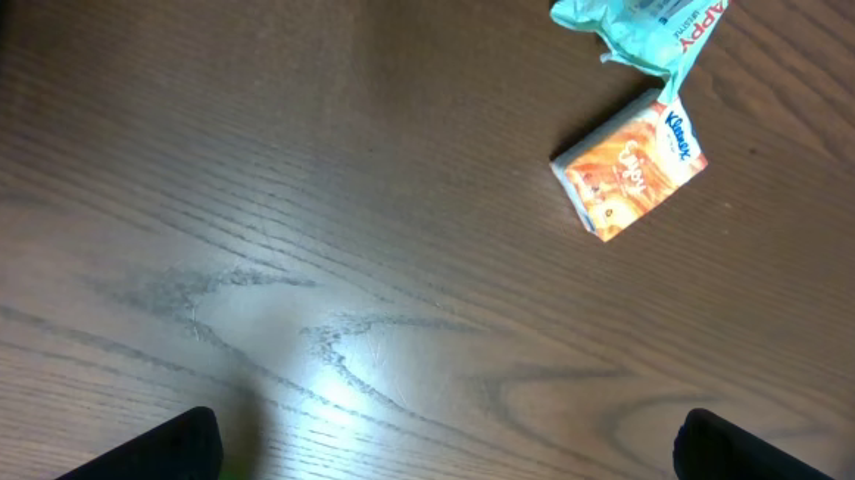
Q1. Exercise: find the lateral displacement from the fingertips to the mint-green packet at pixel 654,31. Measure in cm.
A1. 10.1 cm to the right.

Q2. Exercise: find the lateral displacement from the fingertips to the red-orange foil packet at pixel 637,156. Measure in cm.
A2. 10.4 cm to the right.

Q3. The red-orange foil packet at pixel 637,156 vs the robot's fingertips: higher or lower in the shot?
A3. Higher.

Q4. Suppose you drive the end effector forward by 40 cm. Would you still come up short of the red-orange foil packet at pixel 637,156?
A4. No.

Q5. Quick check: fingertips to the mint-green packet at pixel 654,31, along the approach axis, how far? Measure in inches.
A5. 7.3 in.

